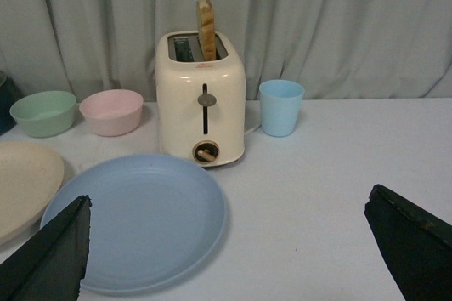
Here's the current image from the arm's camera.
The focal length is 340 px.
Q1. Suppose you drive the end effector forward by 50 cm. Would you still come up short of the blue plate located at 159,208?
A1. No.

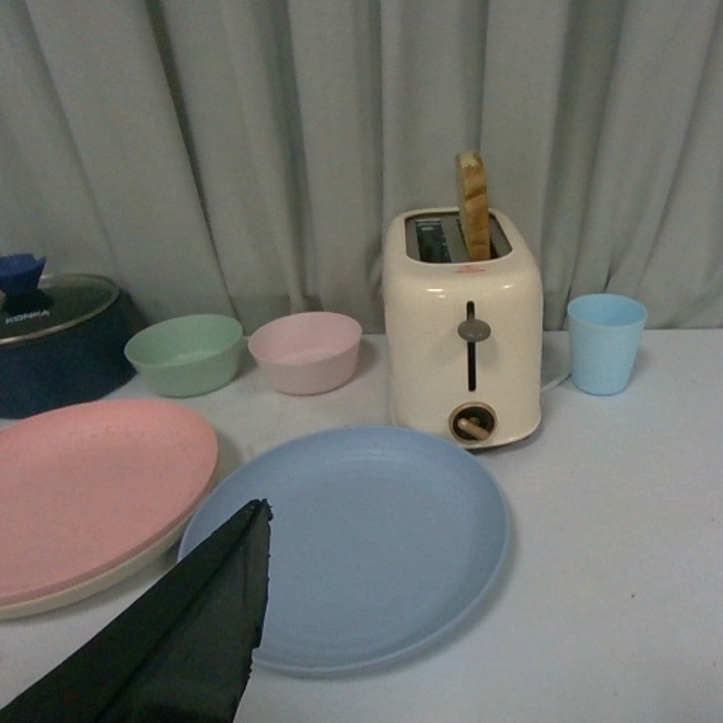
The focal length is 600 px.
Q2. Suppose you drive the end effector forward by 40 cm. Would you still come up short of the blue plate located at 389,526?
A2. No.

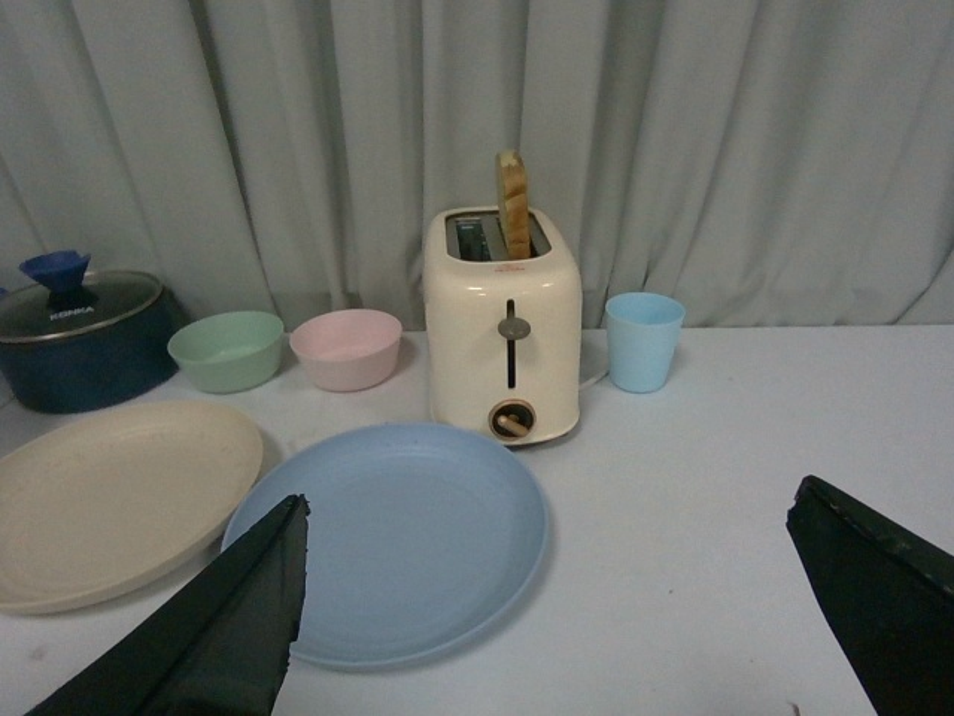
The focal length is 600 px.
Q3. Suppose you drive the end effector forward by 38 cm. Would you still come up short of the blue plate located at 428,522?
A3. No.

